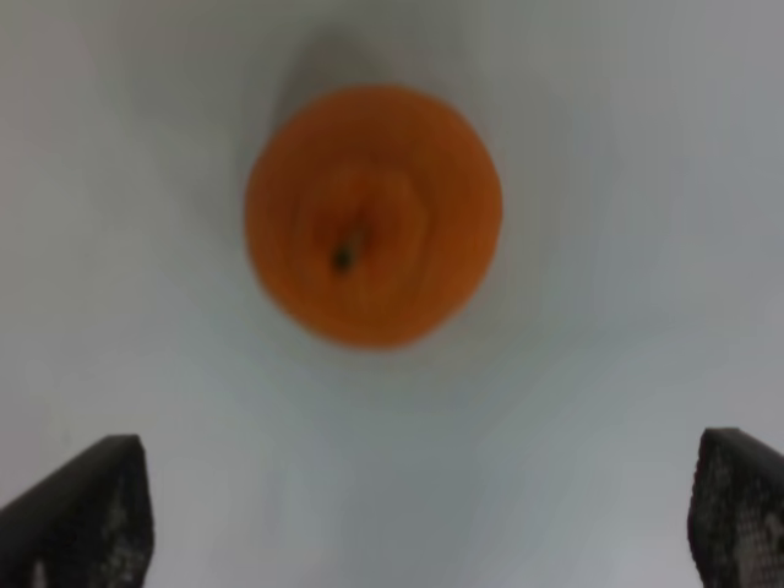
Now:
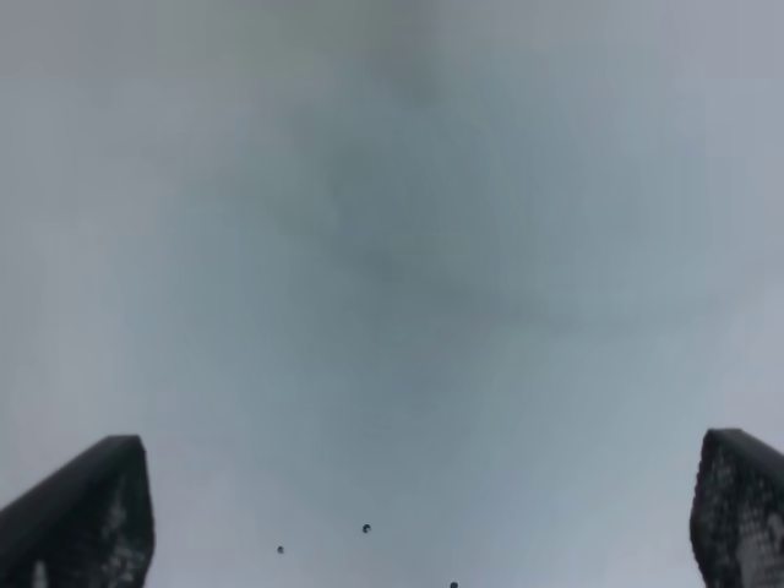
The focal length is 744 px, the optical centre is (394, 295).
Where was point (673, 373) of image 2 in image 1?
out of view
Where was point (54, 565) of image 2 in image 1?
on the gripper
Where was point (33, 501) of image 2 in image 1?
on the gripper
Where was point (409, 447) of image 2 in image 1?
[387, 23]
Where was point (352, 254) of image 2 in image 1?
out of view
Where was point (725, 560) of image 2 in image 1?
on the gripper
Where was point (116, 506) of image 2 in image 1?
on the gripper
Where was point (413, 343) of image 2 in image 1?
out of view
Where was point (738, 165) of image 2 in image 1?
out of view
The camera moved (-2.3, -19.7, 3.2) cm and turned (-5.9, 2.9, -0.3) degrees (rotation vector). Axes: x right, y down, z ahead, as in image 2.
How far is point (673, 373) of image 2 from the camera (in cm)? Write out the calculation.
Same point in image 1: out of view, so can't triangulate
Estimated depth ≈ 26.4 cm
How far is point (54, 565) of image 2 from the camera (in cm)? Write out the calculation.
Same point in image 1: it moves with the camera, so can't triangulate
Estimated depth ≈ 8.8 cm
